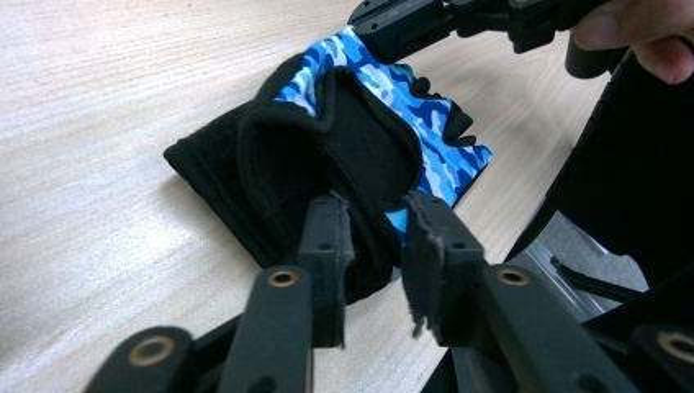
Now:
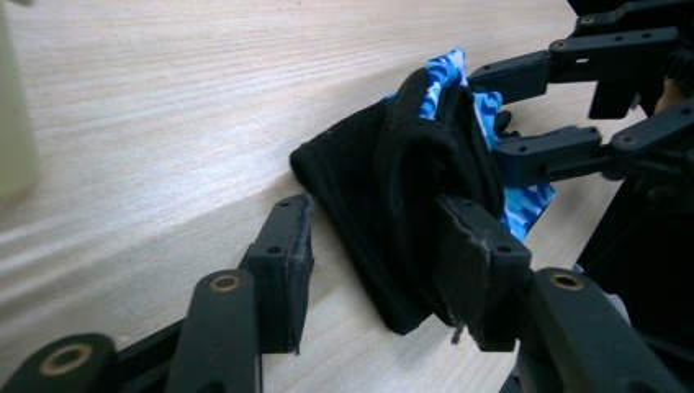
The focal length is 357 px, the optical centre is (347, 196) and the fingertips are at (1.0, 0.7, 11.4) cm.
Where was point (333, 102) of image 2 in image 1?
[229, 98]
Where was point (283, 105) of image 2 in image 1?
[172, 108]
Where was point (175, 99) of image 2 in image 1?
[42, 116]
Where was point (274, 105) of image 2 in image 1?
[160, 110]
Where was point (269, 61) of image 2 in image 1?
[154, 67]
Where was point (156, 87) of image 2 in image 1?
[19, 107]
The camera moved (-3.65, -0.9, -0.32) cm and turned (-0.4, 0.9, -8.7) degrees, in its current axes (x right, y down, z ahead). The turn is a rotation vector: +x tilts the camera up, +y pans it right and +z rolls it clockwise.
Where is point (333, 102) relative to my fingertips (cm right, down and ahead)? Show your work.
In image 1: (229, 98)
Lens distortion: small
With the camera's turn undone = (229, 98) rotated by (0.4, -0.9, 8.7) degrees = (239, 78)
Shift in x = 239 − 333 = -94 px
Pixels from centre = 239 − 347 = -108 px
Depth = (focal length × move right − pixels from centre × move ahead) / shift = (357 × (-3.65) − (-108) × (-0.32)) / (-94) = (-1303.05 − 34.56) / (-94) = -1337.61 / (-94) = 14.2 cm
Right of the camera = (x − centre x) × depth / focal length = (333 − 347) × 14.2 / 357 = -0.6 cm
Down from the camera = (y − centre y) × depth / focal length = (102 − 196) × 14.2 / 357 = -3.7 cm
Offset = (right, down, depth) − fingertips = (-0.6, -3.7, 14.2) − (1.0, 0.7, 11.4) = (-1.6, -4.4, 2.8) cm
Would closing now pinch that exact spot? no
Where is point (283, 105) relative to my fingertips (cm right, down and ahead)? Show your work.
In image 1: (172, 108)
Lens distortion: small
With the camera's turn undone = (172, 108) rotated by (0.4, -0.9, 8.7) degrees = (180, 79)
Shift in x = 180 − 283 = -103 px
Pixels from centre = 180 − 347 = -167 px
Depth = (focal length × move right − pixels from centre × move ahead) / shift = (357 × (-3.65) − (-167) × (-0.32)) / (-103) = (-1303.05 − 53.44) / (-103) = -1356.49 / (-103) = 13.2 cm
Right of the camera = (x − centre x) × depth / focal length = (283 − 347) × 13.2 / 357 = -2.4 cm
Down from the camera = (y − centre y) × depth / focal length = (105 − 196) × 13.2 / 357 = -3.4 cm
Offset = (right, down, depth) − fingertips = (-2.4, -3.4, 13.2) − (1.0, 0.7, 11.4) = (-3.4, -4.1, 1.8) cm
Would closing now pinch that exact spot? no
